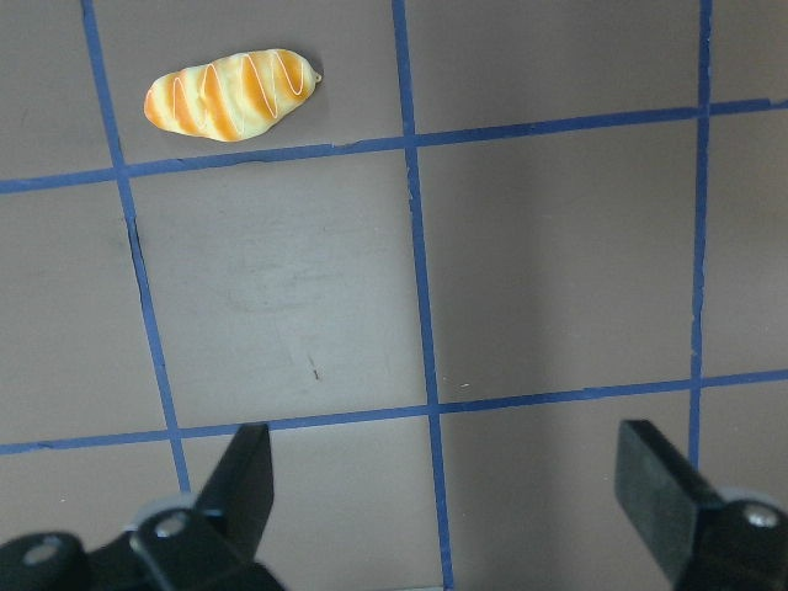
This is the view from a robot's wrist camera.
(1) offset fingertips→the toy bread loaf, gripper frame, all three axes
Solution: Your fingertips get to the toy bread loaf if you move the hand 14.8 centimetres to the left, 12.4 centimetres up and 29.3 centimetres forward.
